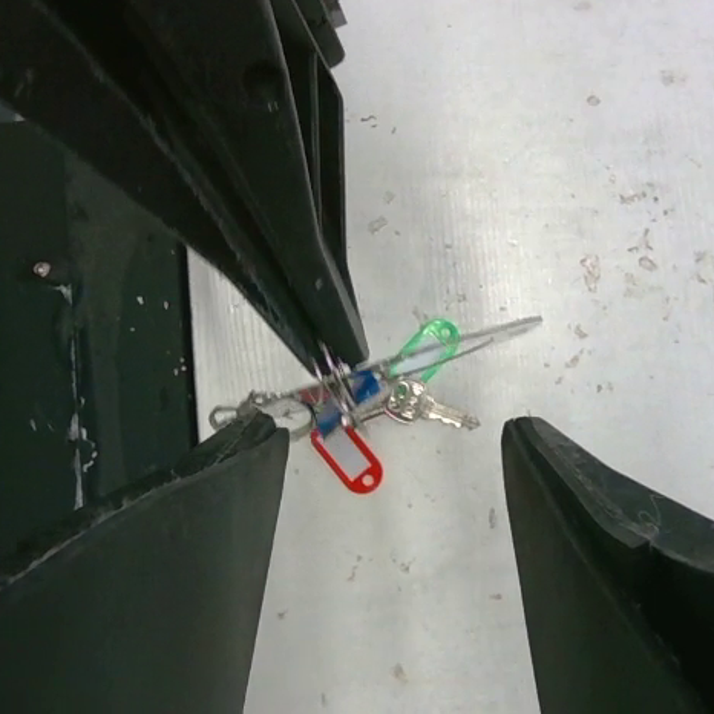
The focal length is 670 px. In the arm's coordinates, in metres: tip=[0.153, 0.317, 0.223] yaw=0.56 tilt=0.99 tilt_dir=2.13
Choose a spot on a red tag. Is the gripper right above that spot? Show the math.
Red tag: pixel (347, 455)
Where the gripper would land: (397, 423)
Error right in the picture ≈ -0.028 m
Error up in the picture ≈ -0.018 m
Picture right, in the arm's axes = (cos(yaw), sin(yaw)) = (cos(0.56), sin(0.56)) = (0.847, 0.531)
Picture up, in the arm's axes = (-sin(yaw), cos(yaw)) = (-0.531, 0.847)
Move = error right · picture right + error up · picture up = -0.028 · (0.847, 0.531) + (-0.018) · (-0.531, 0.847) = (-0.014, -0.030) m
Goal = tip + move = (0.153, 0.317) + (-0.014, -0.030) = (0.139, 0.287) m
Distance to move = √((-0.014)² + (-0.030)²) = 0.033 m
Lined up (within 0.02 m)? 0.033 ≥ 0.02, so no
